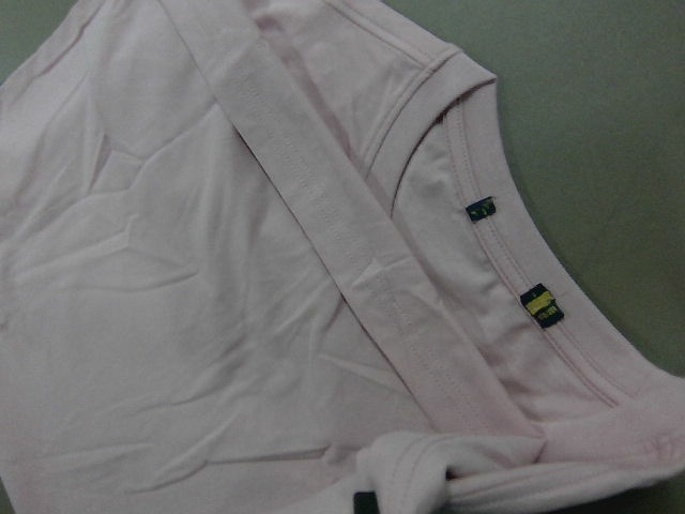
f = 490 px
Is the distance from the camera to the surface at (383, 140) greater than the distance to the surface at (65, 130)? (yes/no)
No

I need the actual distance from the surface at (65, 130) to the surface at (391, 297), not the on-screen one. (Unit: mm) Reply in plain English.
About 219 millimetres, straight-line.

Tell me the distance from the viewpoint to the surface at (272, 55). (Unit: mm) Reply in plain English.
I'd say 255 millimetres.

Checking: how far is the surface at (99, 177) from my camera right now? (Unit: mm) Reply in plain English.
Roughly 289 millimetres from the viewpoint.

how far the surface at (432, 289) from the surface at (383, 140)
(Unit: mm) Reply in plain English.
75 millimetres

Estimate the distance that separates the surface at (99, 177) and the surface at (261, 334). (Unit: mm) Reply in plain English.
Somewhere around 135 millimetres.

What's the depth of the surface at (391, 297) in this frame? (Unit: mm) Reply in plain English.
Estimated at 241 millimetres.

